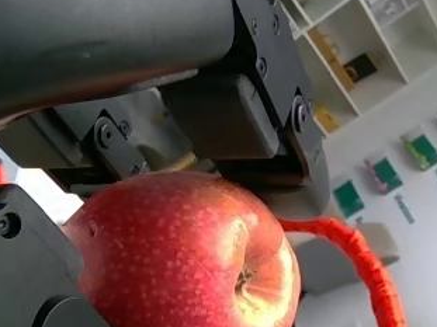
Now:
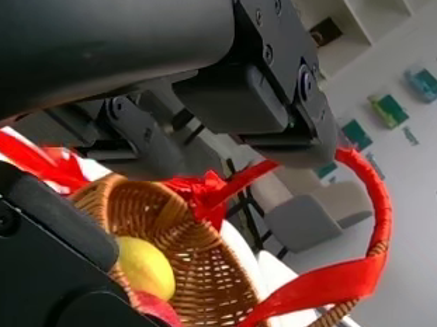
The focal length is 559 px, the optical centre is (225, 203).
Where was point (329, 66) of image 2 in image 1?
[361, 102]
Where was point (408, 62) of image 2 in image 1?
out of view
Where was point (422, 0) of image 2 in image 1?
out of view
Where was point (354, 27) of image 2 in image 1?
[390, 64]
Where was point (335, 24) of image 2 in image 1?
[370, 60]
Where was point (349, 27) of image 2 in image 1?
[384, 64]
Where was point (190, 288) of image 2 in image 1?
out of view
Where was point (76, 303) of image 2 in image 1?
on the gripper
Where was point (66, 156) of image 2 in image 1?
out of view
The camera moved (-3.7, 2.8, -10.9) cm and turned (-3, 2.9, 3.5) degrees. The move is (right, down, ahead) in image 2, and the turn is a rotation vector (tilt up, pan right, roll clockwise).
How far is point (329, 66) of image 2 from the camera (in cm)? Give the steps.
Match in image 1: (361, 102)
Lens distortion: small
Without the rotation = (361, 102) rotated by (3, -2.9, -3.5) degrees = (325, 65)
Parallax in x = 325 - 329 = -4 px, too small to triangulate
Depth ~ 404.6 cm
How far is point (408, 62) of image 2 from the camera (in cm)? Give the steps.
Match in image 1: out of view, so can't triangulate
Depth ~ 361.9 cm
